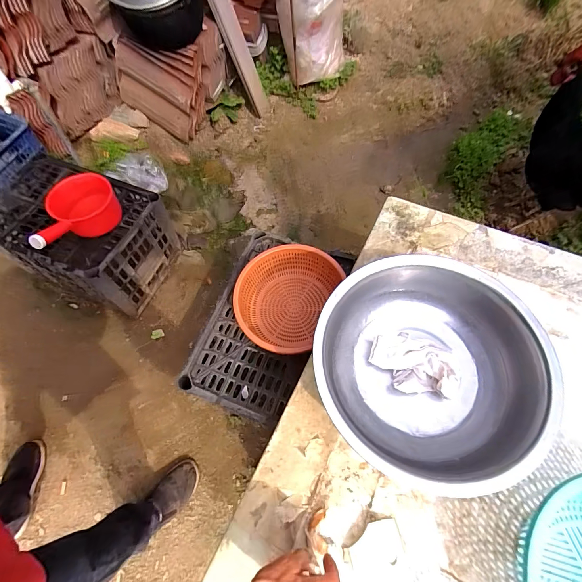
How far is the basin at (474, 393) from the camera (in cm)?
51.0
